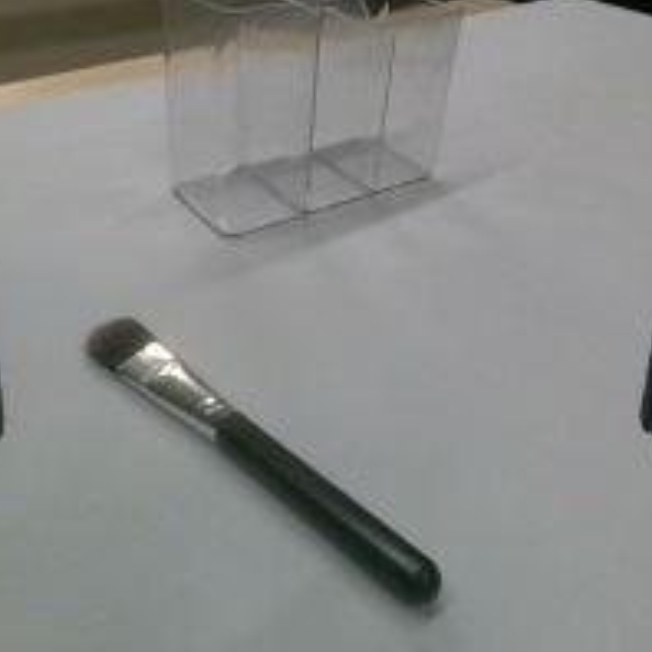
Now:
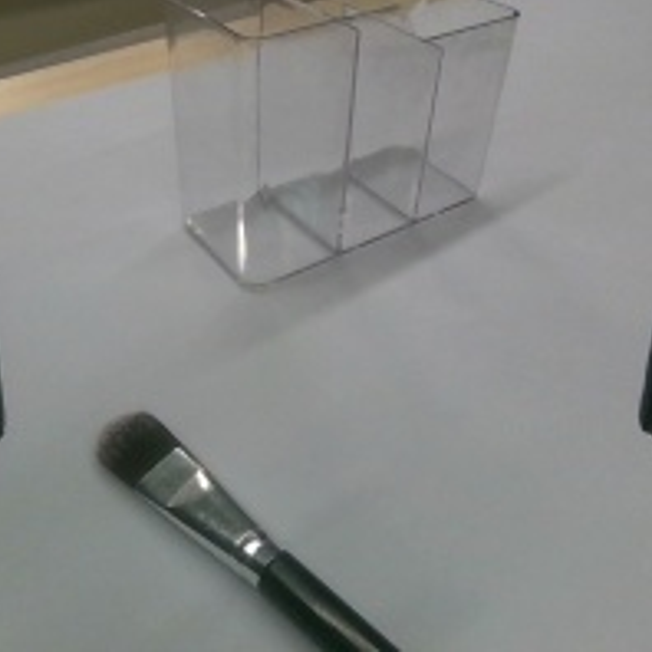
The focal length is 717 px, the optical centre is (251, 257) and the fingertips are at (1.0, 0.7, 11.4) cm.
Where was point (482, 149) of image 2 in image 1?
[434, 138]
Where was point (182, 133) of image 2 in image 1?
[172, 108]
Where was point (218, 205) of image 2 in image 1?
[202, 175]
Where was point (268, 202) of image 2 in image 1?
[245, 173]
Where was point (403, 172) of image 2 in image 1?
[366, 156]
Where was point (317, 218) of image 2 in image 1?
[288, 186]
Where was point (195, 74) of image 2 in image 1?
[184, 52]
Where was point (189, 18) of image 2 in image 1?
[180, 2]
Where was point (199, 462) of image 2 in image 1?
[174, 357]
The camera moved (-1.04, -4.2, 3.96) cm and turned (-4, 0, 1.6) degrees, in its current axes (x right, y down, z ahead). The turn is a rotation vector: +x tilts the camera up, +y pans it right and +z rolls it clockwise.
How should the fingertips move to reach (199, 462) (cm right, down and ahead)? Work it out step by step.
In image 1: (174, 357)
Lens distortion: small
With the camera's turn undone = (174, 357) rotated by (4, 0, -1.6) degrees = (177, 308)
Parallax in y = 308 - 462 = -154 px
Pixels from centre = 308 - 257 = 51 px
Depth = (focal length * move down - pixels from centre * move ahead) / parallax = (717 * (-4.2) - 51 * 3.96) / (-154) = (-3011.4 - 201.96) / (-154) = -3213.36 / (-154) = 20.9 cm
Right of the camera = (x - centre x) * depth / focal length = (199 - 251) * 20.9 / 717 = -1.5 cm
Down from the camera = (y - centre y) * depth / focal length = (462 - 257) * 20.9 / 717 = 6.0 cm
Offset = (right, down, depth) - fingertips = (-1.5, 6.0, 20.9) - (1.0, 0.7, 11.4) = (-2.5, 5.3, 9.5) cm
If I closed now, would that point be between the fingertips? no
